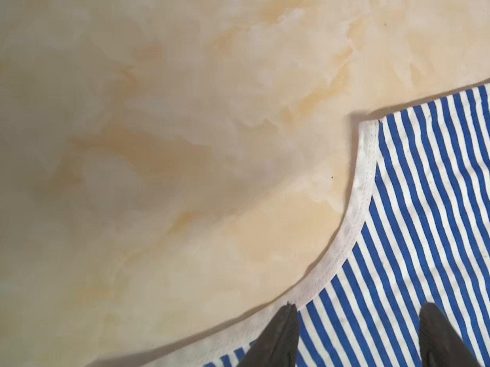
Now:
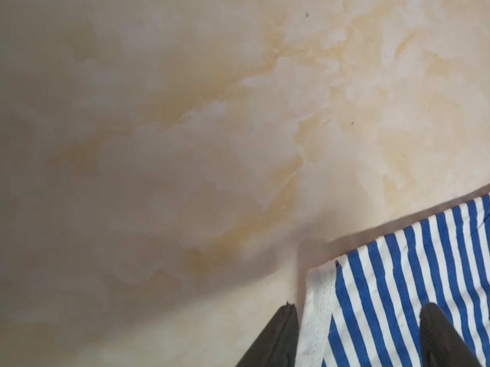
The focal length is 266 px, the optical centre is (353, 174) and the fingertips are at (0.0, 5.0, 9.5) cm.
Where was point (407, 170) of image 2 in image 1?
[428, 60]
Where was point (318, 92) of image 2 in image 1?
[361, 2]
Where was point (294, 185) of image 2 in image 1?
[347, 67]
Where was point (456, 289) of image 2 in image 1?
[473, 157]
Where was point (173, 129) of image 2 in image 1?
[272, 27]
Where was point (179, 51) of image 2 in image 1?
out of view
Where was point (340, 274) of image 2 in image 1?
[382, 131]
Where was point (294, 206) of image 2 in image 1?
[348, 82]
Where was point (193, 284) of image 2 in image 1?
[286, 131]
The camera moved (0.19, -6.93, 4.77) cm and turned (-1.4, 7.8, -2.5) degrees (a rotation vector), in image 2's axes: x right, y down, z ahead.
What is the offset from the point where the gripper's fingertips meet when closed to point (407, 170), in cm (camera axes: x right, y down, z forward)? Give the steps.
In image 1: (428, 60)
Lens distortion: small, but non-square pixels can throw off triangulation
Estimated depth ≈ 12.6 cm
Right of the camera = (x - centre x) * depth / focal length = (407 - 353) * 12.6 / 266 = 2.6 cm
Down from the camera = (y - centre y) * depth / focal length = (170 - 174) * 12.6 / 266 = -0.2 cm
Offset = (right, down, depth) - fingertips = (2.6, -0.2, 12.6) - (0.0, 5.0, 9.5) = (2.6, -5.2, 3.1) cm
Between the fingers? no
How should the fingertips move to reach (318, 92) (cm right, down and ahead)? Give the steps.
In image 1: (361, 2)
Lens distortion: small, but non-square pixels can throw off triangulation
Estimated depth ≈ 10.9 cm
Right of the camera ≈ -1.5 cm
Down from the camera ≈ -3.1 cm
Offset = (right, down, depth) - fingertips = (-1.5, -3.1, 10.9) - (0.0, 5.0, 9.5) = (-1.5, -8.1, 1.4) cm
Between the fingers? no
